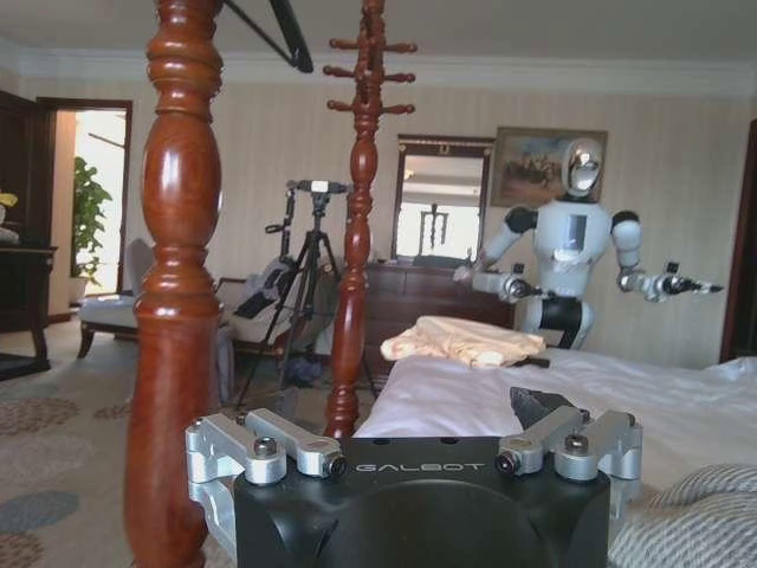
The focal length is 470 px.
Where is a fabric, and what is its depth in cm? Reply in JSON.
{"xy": [477, 343], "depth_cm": 139.9}
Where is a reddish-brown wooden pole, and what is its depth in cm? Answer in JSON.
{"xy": [178, 307], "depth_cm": 47.0}
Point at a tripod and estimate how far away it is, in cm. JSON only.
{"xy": [305, 265], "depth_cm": 224.1}
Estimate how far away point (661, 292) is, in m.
1.675
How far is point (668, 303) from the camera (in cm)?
347.4
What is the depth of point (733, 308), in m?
3.283
